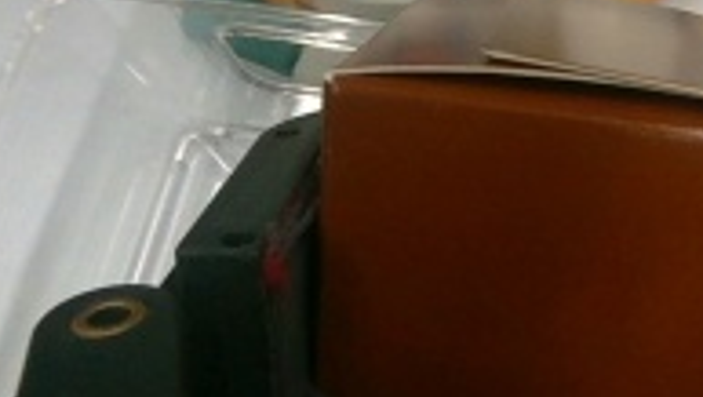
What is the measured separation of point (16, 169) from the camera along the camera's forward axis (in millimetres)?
272

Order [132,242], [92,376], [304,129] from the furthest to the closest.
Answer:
[132,242]
[304,129]
[92,376]

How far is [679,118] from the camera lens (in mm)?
69

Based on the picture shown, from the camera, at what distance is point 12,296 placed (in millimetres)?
258

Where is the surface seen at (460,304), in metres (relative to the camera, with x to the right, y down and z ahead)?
(0.011, 0.010, 0.078)

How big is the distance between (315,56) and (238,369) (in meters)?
0.169

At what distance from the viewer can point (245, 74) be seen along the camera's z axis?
0.262 meters

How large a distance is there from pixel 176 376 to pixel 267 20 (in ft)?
0.437

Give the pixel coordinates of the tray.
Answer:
(74, 56)

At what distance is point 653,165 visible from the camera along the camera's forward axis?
0.226 ft

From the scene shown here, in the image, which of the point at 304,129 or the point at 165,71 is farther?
the point at 165,71

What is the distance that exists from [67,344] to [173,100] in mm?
203

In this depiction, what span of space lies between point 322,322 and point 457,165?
2.2cm

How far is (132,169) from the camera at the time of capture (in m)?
0.263

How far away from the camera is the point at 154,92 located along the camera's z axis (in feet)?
0.884

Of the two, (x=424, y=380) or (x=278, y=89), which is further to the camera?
(x=278, y=89)

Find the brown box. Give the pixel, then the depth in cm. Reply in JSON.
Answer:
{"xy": [584, 329], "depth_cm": 7.6}

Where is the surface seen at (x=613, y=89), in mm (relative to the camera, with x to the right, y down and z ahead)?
(25, -11, 73)

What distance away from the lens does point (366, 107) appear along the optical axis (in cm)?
7.4
